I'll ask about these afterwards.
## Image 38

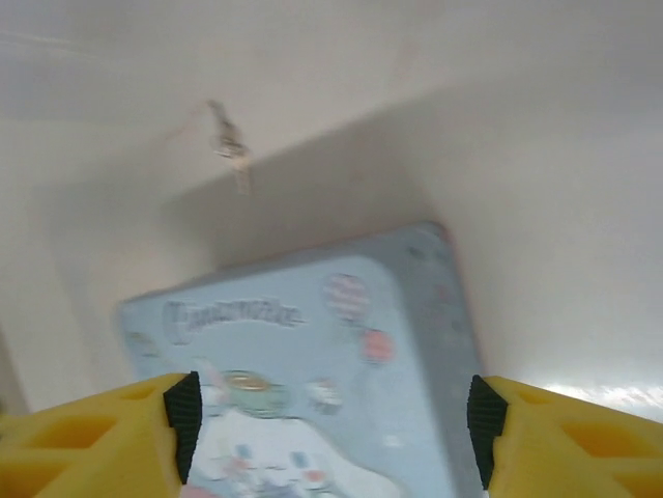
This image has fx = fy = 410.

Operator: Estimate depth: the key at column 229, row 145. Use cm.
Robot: The camera is 25.2 cm from the key at column 229, row 145.
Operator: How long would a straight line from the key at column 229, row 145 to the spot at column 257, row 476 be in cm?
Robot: Estimated: 18.5 cm.
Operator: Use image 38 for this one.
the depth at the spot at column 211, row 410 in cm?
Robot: 19.8 cm or so.
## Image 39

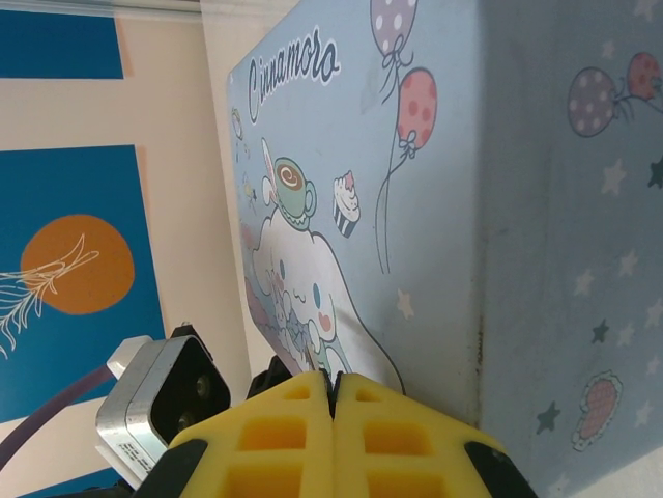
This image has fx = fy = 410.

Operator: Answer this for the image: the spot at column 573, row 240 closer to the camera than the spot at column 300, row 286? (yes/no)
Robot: yes
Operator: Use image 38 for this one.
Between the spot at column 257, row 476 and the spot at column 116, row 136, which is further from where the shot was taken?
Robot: I think the spot at column 116, row 136.
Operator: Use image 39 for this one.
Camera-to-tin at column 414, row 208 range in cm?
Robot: That's 7.7 cm.
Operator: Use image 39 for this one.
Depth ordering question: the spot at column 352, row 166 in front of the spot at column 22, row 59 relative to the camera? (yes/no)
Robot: yes
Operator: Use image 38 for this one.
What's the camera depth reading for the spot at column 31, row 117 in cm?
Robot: 36.6 cm, roughly.
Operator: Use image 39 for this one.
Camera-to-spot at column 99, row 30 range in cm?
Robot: Somewhere near 65.5 cm.
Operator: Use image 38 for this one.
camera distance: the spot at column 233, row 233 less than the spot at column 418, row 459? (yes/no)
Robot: no
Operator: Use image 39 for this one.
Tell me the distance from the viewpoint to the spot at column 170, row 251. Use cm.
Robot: Estimated at 71.1 cm.
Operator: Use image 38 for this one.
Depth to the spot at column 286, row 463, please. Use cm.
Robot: Roughly 18.0 cm.
